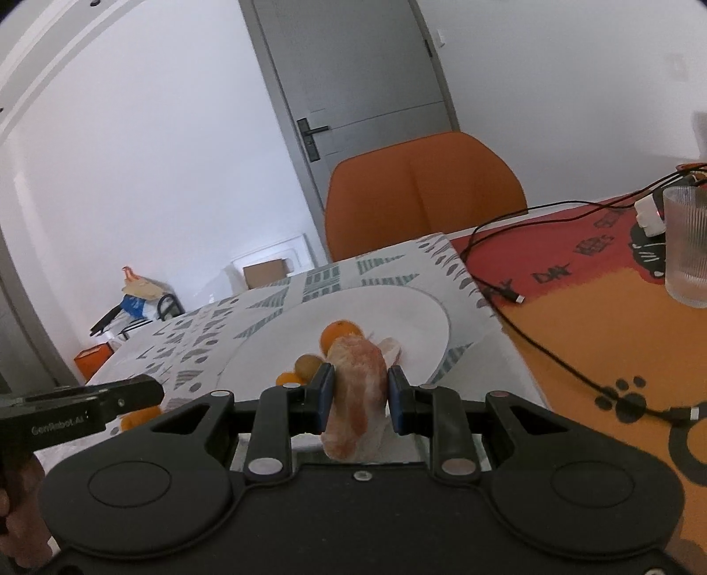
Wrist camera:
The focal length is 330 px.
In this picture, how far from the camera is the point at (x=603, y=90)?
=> 49.9 cm
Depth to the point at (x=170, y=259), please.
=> 176.5 cm
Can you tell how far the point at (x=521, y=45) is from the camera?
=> 71.1 cm
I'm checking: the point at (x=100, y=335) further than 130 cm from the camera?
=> yes
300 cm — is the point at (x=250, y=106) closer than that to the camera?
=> yes
